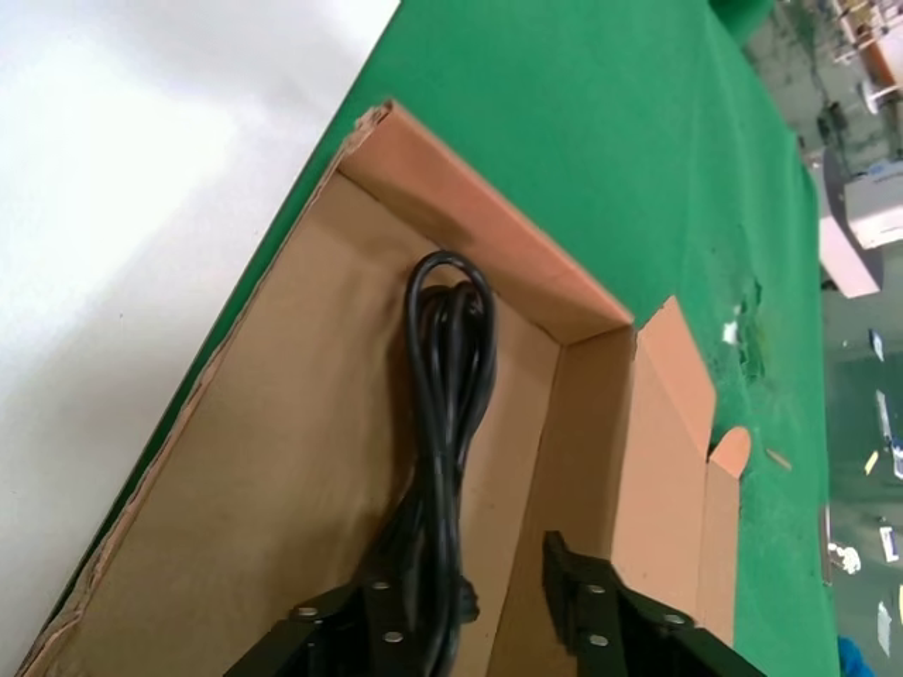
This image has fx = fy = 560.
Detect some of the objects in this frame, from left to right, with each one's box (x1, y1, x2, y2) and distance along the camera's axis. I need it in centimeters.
1. brown cardboard box: [24, 104, 749, 677]; 21.9 cm
2. black power cable: [371, 251, 497, 677]; 23.9 cm

